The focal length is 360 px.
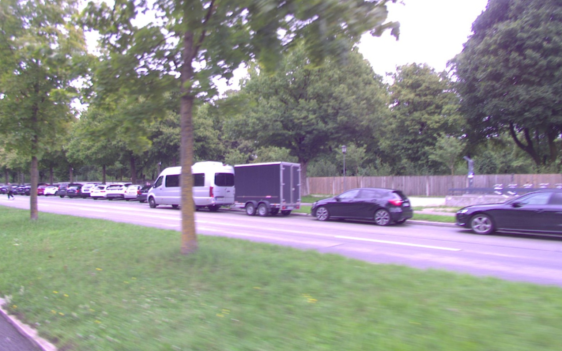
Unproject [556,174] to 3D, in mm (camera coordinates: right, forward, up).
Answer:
(19584, 26627, 63)

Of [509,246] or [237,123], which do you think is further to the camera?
[237,123]

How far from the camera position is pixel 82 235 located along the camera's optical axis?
9152 millimetres

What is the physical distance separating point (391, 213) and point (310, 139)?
10.2 metres

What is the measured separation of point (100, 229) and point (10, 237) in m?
2.08

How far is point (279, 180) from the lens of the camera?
17.2 metres

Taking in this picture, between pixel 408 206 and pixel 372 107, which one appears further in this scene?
pixel 372 107

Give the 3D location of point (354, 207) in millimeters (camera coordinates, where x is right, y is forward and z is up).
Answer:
(2931, 14647, -1243)

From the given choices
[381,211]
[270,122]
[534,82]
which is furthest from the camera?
[534,82]

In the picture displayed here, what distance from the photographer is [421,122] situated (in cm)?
3425

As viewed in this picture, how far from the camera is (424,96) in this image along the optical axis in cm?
3689

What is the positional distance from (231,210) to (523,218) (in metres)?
13.5

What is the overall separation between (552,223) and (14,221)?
1735cm

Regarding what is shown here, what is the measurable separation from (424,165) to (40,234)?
32.6 meters

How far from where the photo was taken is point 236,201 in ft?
61.8

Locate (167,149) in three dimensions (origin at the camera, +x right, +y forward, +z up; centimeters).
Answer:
(-1151, 3659, 256)

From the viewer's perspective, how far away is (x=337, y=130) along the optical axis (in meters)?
22.8

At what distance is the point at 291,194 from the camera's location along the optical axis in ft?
58.3

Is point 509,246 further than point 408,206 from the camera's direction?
No

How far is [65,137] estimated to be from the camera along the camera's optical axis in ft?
39.9

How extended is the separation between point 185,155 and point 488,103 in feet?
106

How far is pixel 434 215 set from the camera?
607 inches

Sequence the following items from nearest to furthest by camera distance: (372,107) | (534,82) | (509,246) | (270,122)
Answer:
(509,246) → (270,122) → (372,107) → (534,82)
